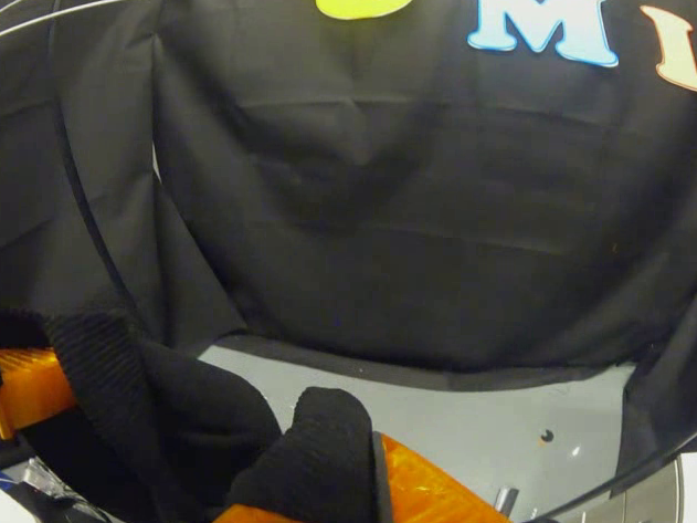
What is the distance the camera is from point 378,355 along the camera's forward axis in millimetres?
1008

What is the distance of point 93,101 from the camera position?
619 millimetres

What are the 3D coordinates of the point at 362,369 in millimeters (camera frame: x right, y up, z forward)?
(42, -361, 1000)

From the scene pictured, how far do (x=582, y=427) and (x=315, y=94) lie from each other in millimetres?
1260

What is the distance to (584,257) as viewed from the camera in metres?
0.73

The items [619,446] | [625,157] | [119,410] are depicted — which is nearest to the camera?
[119,410]

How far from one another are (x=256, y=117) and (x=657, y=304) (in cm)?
124.2

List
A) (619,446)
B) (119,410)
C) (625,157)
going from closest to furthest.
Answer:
(119,410)
(625,157)
(619,446)

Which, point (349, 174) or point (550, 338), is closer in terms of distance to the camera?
point (349, 174)

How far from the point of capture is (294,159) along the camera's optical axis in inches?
31.12

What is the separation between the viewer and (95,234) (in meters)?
0.47

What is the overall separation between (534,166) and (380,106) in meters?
0.36

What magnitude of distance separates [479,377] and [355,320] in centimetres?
43.7

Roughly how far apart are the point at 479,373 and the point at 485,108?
32.83 inches

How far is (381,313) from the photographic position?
3.043ft

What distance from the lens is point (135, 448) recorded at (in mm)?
119

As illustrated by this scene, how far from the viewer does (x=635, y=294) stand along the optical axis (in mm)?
751

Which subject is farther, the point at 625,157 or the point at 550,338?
the point at 550,338

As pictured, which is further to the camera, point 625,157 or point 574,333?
point 574,333

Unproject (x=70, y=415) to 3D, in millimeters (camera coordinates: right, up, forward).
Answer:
(-138, -80, 117)

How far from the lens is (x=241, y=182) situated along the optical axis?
0.85 m

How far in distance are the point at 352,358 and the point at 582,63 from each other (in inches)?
42.97

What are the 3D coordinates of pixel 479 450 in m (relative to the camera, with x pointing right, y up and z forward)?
(0.348, -0.560, 0.765)
